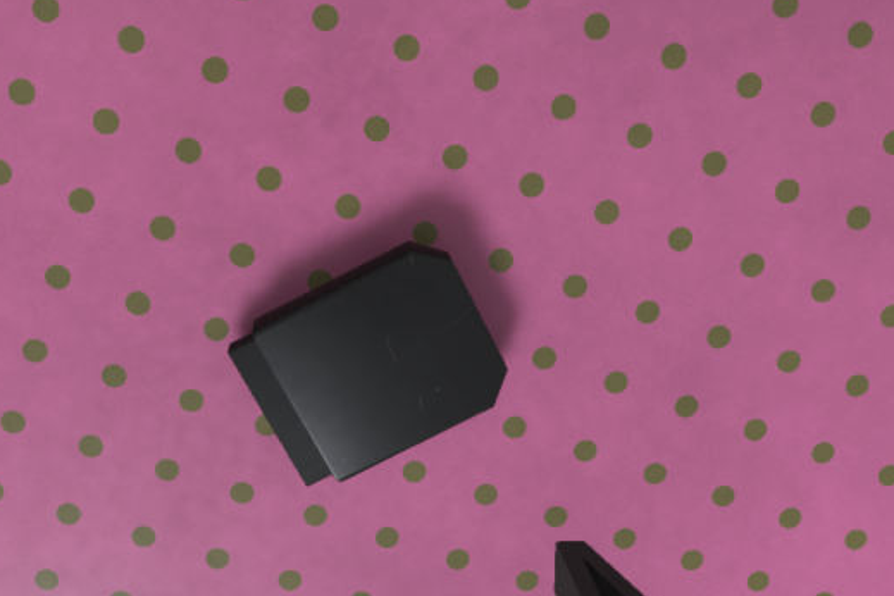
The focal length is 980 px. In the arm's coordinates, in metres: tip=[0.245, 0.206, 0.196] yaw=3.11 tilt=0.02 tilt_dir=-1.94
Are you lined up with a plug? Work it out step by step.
Plug: at (371, 362)
Where the gripper would land: (291, 286)
Offset right in the picture ≈ 0.015 m
Offset up in the picture ≈ -0.014 m
Picture right, in the arm's axes = (cos(yaw), sin(yaw)) = (cos(3.11), sin(3.11)) = (-1.000, 0.032)
Picture up, in the arm's axes = (-sin(yaw), cos(yaw)) = (-0.032, -1.000)
Move = offset right × picture right + offset up × picture up = 0.015 × (-1.000, 0.032) + (-0.014) × (-0.032, -1.000) = (-0.015, 0.014) m
Goal = tip + move = (0.245, 0.206) + (-0.015, 0.014) = (0.230, 0.220) m
Length of the move = √((-0.015)² + 0.014²) = 0.021 m
Lined up (within 0.02 m)? 0.021 ≥ 0.02, so no
